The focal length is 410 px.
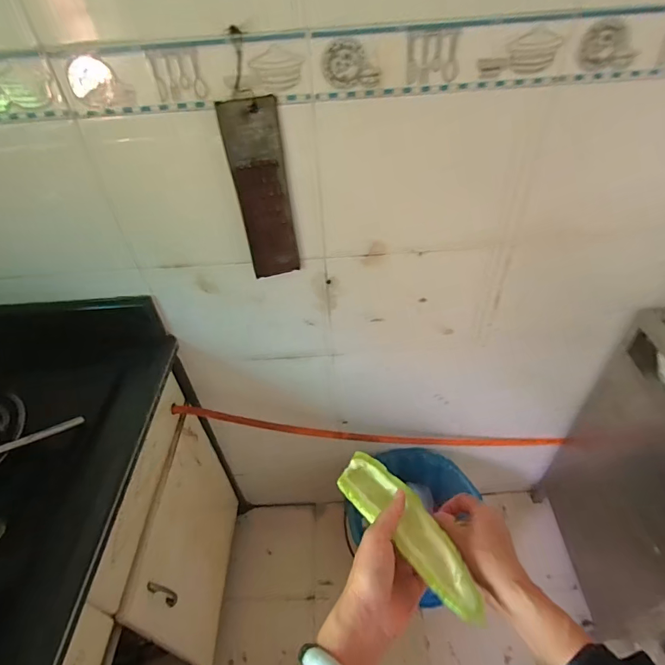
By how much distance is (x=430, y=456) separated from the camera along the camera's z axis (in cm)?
116.2

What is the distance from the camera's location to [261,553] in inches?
51.20

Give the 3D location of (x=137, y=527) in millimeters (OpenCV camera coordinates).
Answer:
(-334, 335, 707)

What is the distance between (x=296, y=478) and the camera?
4.563ft

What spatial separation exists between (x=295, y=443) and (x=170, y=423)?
62.0 centimetres

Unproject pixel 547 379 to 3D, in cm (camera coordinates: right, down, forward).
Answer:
(58.7, 12.8, 112.1)

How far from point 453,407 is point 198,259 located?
0.733 meters

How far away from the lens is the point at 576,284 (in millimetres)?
1079

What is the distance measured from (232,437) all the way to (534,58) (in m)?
1.147

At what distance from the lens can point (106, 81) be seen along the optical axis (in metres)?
0.552

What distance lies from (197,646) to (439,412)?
78.6 centimetres

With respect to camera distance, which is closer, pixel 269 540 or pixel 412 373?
pixel 412 373

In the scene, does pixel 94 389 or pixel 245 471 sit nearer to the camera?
pixel 94 389

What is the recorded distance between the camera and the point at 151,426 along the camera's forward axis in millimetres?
739

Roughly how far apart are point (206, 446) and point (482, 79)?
94.2 centimetres

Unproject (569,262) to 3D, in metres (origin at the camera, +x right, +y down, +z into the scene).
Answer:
(0.616, -0.181, 1.070)

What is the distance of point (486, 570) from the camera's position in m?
0.393

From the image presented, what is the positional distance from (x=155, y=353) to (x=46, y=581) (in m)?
0.375

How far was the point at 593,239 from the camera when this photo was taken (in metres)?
1.010

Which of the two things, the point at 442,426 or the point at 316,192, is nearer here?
the point at 316,192

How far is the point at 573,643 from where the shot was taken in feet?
1.112

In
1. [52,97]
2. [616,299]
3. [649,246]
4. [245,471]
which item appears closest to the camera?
[52,97]

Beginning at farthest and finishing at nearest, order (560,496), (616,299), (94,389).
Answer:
(560,496), (616,299), (94,389)
